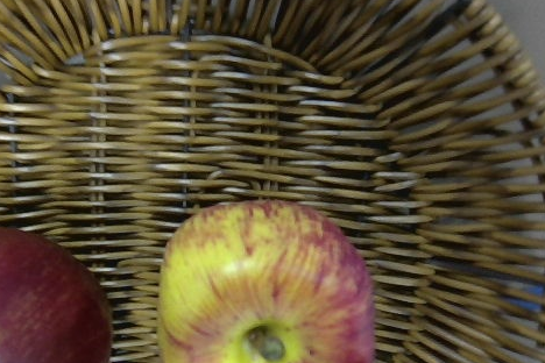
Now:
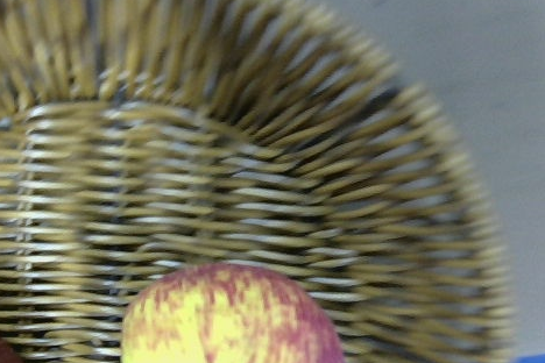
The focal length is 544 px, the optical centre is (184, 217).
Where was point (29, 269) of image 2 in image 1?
[102, 199]
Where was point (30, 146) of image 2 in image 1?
[104, 79]
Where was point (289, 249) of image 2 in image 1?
[354, 174]
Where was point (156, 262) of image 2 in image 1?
[224, 189]
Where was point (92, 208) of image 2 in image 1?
[161, 138]
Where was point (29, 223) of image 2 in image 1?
[102, 155]
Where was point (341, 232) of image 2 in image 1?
[406, 154]
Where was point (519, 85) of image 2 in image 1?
out of view
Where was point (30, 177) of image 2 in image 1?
[103, 110]
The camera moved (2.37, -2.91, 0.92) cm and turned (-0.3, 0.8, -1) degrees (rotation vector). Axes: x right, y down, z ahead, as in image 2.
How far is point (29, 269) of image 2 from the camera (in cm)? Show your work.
Match in image 1: (102, 199)
Lens distortion: small
With the camera's turn undone = (102, 199) rotated by (0.3, -0.8, 1) degrees = (95, 195)
Parallax in y = 195 - 269 = -74 px
Pixels from centre = 195 - 217 = -22 px
Depth = (focal length * move down - pixels from centre * move ahead) / parallax = (544 * (-2.91) - (-22) * 0.92) / (-74) = (-1583.04 - (-20.24)) / (-74) = -1562.8 / (-74) = 21.1 cm
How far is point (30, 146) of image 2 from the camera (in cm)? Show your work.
Match in image 1: (104, 79)
Lens distortion: small
With the camera's turn undone = (104, 79) rotated by (0.3, -0.8, 1) degrees = (99, 74)
Parallax in y = 74 - 146 = -72 px
Pixels from centre = 74 - 217 = -143 px
Depth = (focal length * move down - pixels from centre * move ahead) / parallax = (544 * (-2.91) - (-143) * 0.92) / (-72) = (-1583.04 - (-131.56)) / (-72) = -1451.48 / (-72) = 20.2 cm
